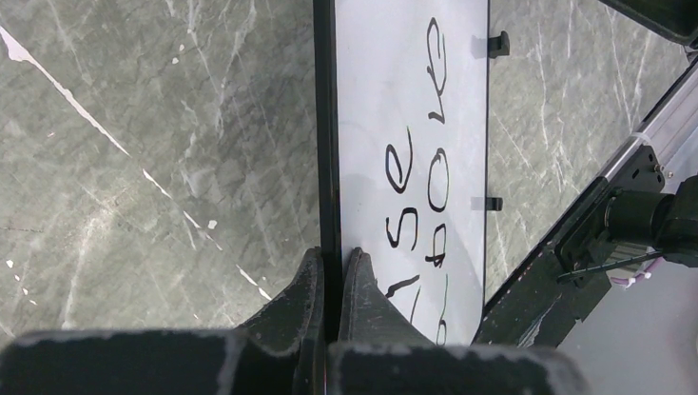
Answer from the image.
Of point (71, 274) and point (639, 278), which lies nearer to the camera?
point (71, 274)
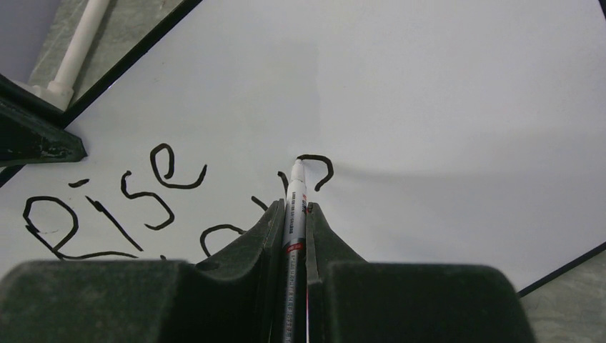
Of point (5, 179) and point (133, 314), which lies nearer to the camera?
point (133, 314)
